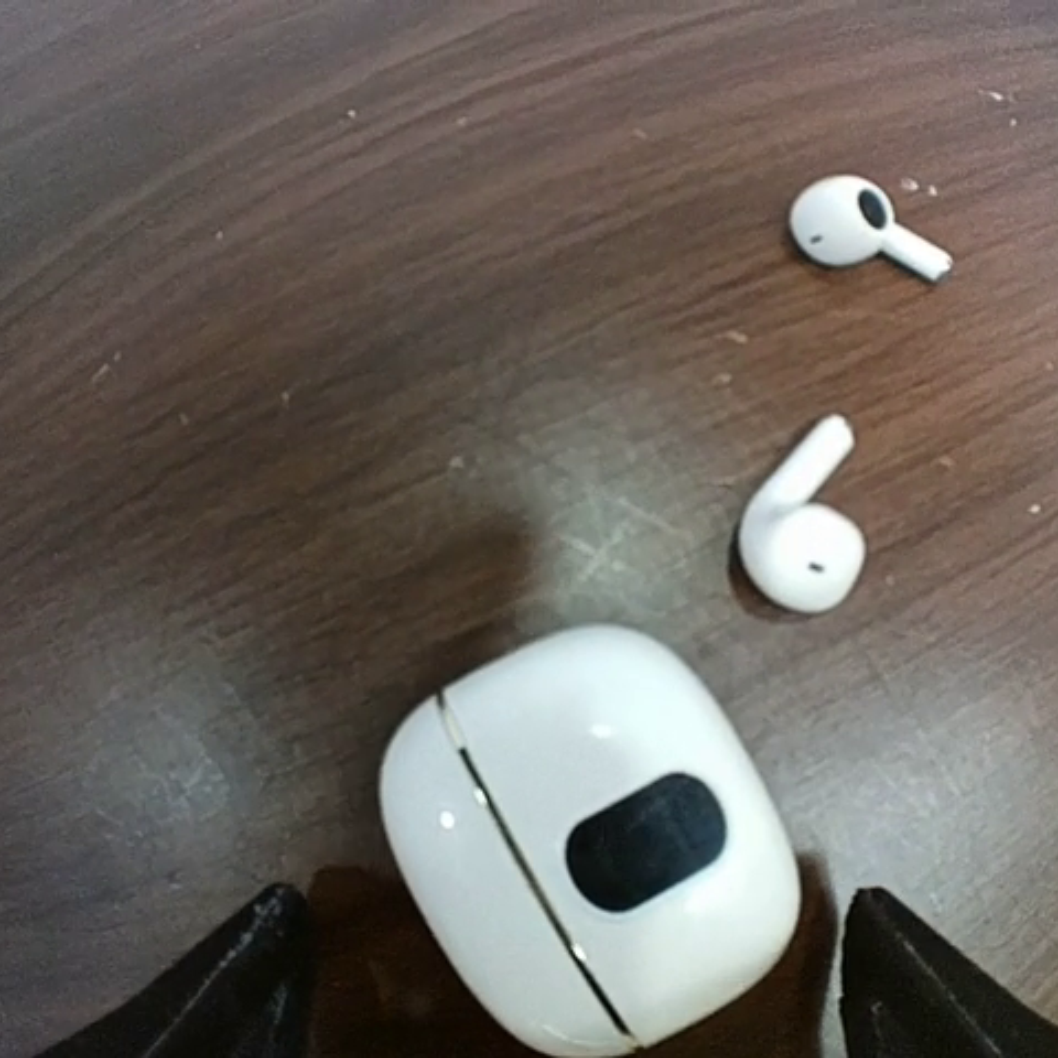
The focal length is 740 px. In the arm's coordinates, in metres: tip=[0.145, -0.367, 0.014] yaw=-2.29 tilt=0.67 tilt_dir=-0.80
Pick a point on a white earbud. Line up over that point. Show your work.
White earbud: pixel (803, 552)
Going straight down, the gripper lands at: (578, 936)
Error right in the picture ~ 0.030 m
Error up in the picture ~ 0.053 m
Picture right, in the arm's axes = (cos(yaw), sin(yaw)) = (cos(-2.29), sin(-2.29)) = (-0.659, -0.752)
Picture up, in the arm's axes = (-sin(yaw), cos(yaw)) = (0.752, -0.659)
Move = error right * picture right + error up * picture up = 0.030 * (-0.659, -0.752) + 0.053 * (0.752, -0.659) = (0.020, -0.057) m
New position = tip + move = (0.145, -0.367) + (0.020, -0.057) = (0.165, -0.424) m
Distance to move = sqrt(0.020**2 + (-0.057)**2) = 0.060 m
Lined up before the move (within 0.02 m)? 0.060 >= 0.02, so no
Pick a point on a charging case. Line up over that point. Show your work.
Charging case: pixel (587, 836)
Going straight down, the gripper lands at: (578, 936)
Error right in the picture ~ 0.000 m
Error up in the picture ~ 0.017 m
Picture right, in the arm's axes = (cos(yaw), sin(yaw)) = (cos(-2.29), sin(-2.29)) = (-0.659, -0.752)
Picture up, in the arm's axes = (-sin(yaw), cos(yaw)) = (0.752, -0.659)
Move = error right * picture right + error up * picture up = 0.000 * (-0.659, -0.752) + 0.017 * (0.752, -0.659) = (0.013, -0.011) m
New position = tip + move = (0.145, -0.367) + (0.013, -0.011) = (0.158, -0.378) m
Distance to move = sqrt(0.013**2 + (-0.011)**2) = 0.017 m
Lined up before the move (within 0.02 m)? 0.017 < 0.02, so yes
